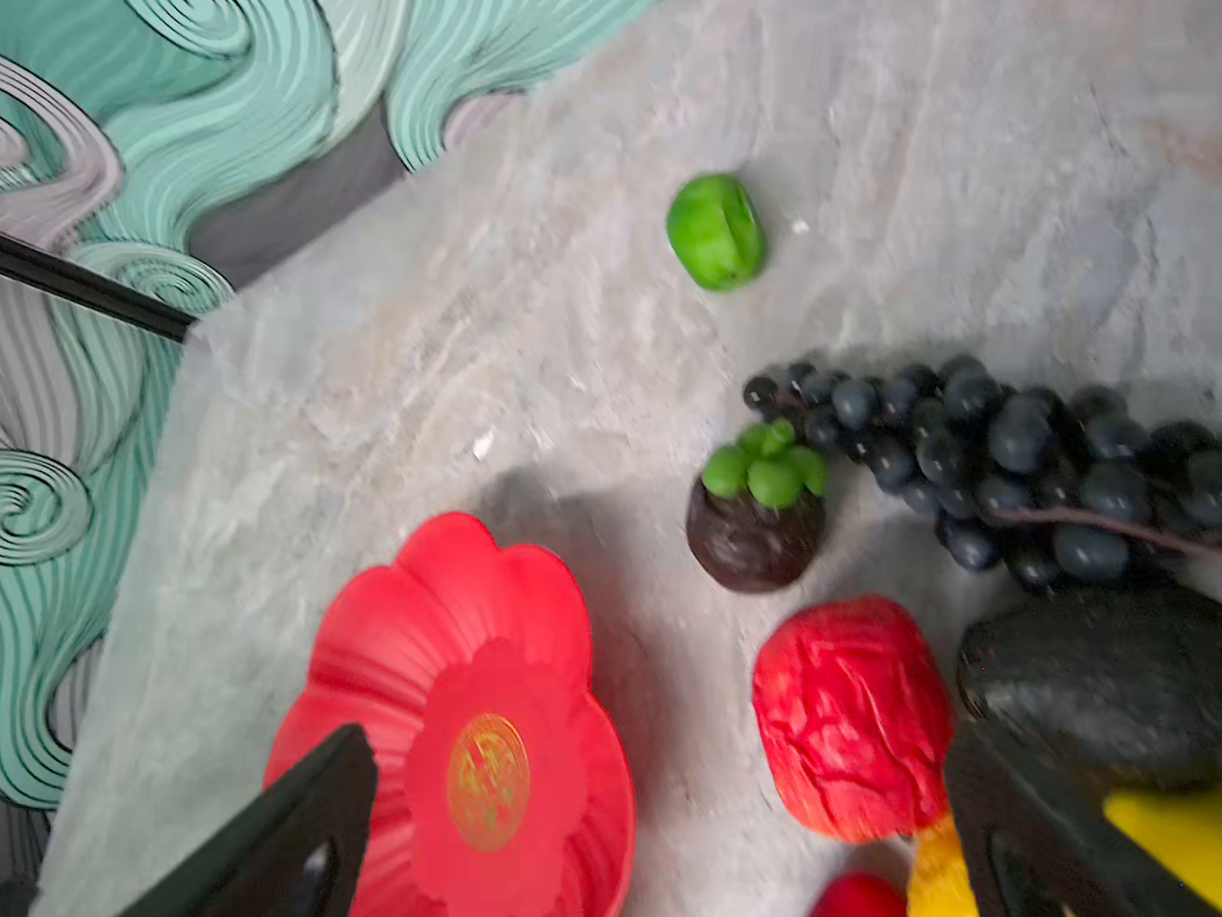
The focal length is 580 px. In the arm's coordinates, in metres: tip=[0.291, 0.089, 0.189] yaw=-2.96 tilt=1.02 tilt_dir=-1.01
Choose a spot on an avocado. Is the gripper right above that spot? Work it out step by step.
Avocado: at (1127, 700)
Spot straight below the gripper: (840, 737)
Offset right in the image ≈ 0.078 m
Offset up in the image ≈ 0.008 m
Image right, in the arm's axes = (cos(yaw), sin(yaw)) = (cos(-2.96), sin(-2.96)) = (-0.984, -0.181)
Image up, in the arm's axes = (-sin(yaw), cos(yaw)) = (0.181, -0.984)
Move = offset right × image right + offset up × image up = 0.078 × (-0.984, -0.181) + 0.008 × (0.181, -0.984) = (-0.075, -0.022) m
New position = tip + move = (0.291, 0.089) + (-0.075, -0.022) = (0.216, 0.067) m
Length of the move = √((-0.075)² + (-0.022)²) = 0.078 m
Lined up (within 0.02 m)? 0.078 ≥ 0.02, so no
